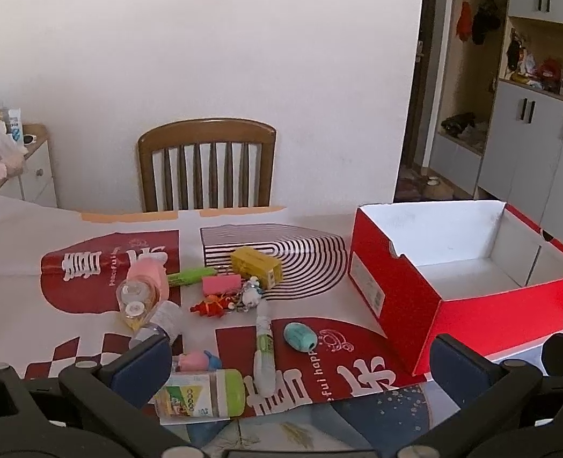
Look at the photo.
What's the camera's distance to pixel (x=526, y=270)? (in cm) 54.8 cm.
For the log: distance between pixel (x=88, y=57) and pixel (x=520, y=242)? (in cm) 126.4 cm.
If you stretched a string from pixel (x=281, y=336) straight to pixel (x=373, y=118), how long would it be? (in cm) 116.5 cm.
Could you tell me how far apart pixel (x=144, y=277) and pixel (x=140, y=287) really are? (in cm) 1.4 cm.
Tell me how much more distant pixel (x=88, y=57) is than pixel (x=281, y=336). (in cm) 63.8 cm.
